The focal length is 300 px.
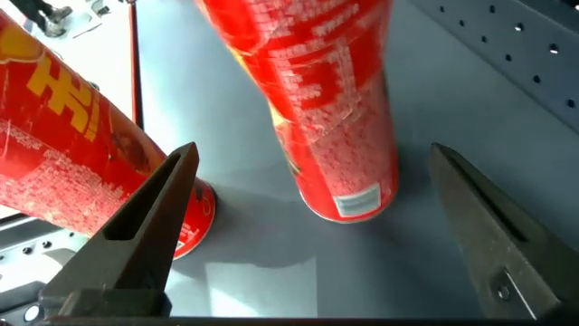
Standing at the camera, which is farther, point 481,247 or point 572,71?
point 572,71

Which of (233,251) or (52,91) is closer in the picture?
(52,91)

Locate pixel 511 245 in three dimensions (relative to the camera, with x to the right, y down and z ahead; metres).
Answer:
(0.057, 0.021, 0.074)

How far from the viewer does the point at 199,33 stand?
1.154 ft

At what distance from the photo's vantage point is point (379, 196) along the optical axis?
16.1 cm

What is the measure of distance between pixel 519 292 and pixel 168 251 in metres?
0.10

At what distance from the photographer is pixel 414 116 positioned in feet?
0.70

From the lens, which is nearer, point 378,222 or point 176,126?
point 378,222

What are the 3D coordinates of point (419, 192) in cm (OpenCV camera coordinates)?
(8.5, 1.8, 18.9)

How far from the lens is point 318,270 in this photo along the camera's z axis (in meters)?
0.18

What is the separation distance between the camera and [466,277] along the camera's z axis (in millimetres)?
161

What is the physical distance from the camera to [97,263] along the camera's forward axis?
0.231 ft

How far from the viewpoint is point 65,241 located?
40.0 centimetres

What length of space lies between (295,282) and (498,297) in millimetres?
124

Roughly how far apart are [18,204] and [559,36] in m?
0.28

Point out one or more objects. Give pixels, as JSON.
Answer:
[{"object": "back can", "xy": [334, 119]}]

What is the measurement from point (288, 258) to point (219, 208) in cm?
6.7

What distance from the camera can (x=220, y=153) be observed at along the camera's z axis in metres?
0.25
